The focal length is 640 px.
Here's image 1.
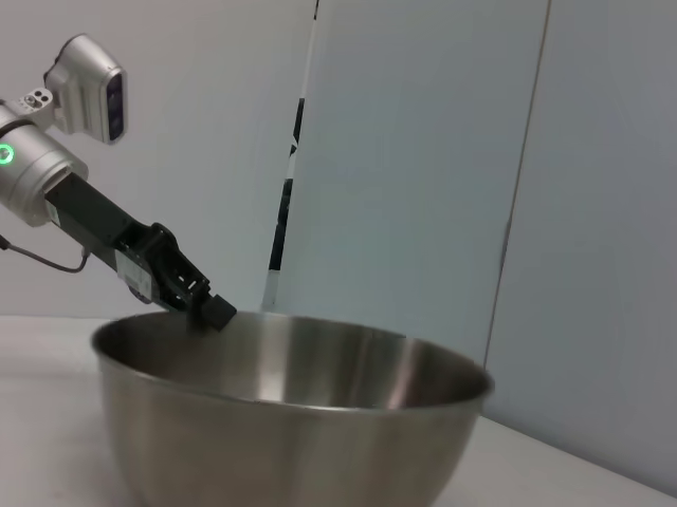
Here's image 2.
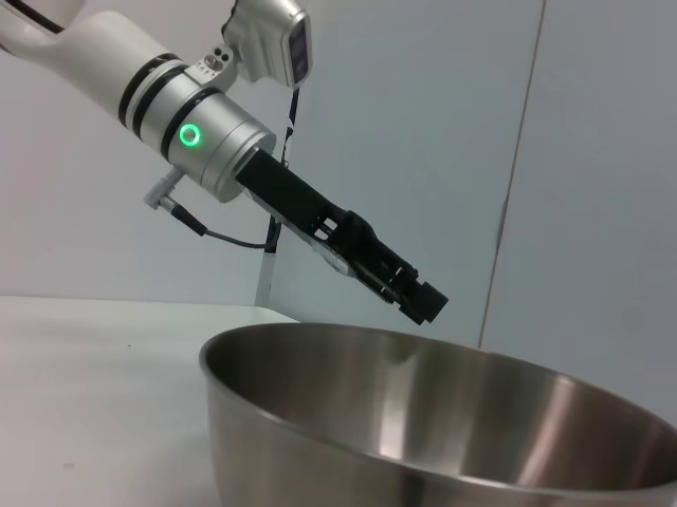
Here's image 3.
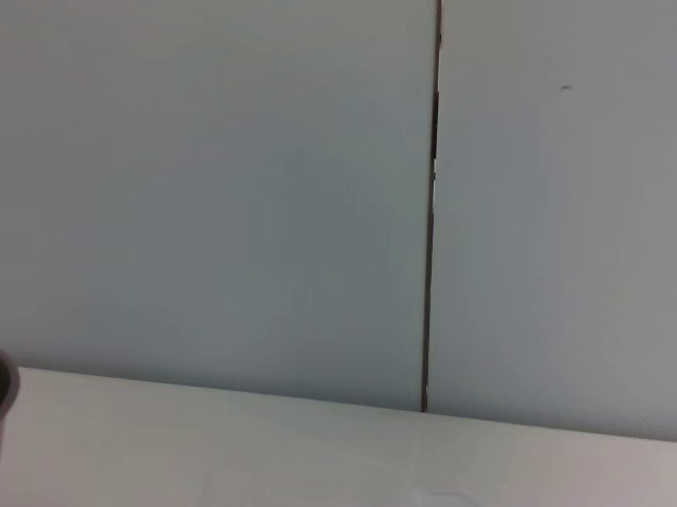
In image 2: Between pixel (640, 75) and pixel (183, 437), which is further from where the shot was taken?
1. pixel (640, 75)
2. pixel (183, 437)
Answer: 1. pixel (640, 75)
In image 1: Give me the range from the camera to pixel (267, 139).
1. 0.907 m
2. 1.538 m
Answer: 1. 0.907 m
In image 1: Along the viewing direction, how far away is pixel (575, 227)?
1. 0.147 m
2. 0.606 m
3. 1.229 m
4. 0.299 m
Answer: 2. 0.606 m
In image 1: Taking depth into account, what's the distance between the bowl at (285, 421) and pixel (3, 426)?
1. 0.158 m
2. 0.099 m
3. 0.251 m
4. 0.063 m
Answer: 3. 0.251 m
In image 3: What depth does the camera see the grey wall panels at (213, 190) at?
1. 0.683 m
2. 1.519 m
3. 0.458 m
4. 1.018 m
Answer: 3. 0.458 m
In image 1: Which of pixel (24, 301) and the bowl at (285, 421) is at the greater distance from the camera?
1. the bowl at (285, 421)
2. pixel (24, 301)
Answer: 2. pixel (24, 301)
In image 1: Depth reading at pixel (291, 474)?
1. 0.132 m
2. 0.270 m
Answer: 2. 0.270 m
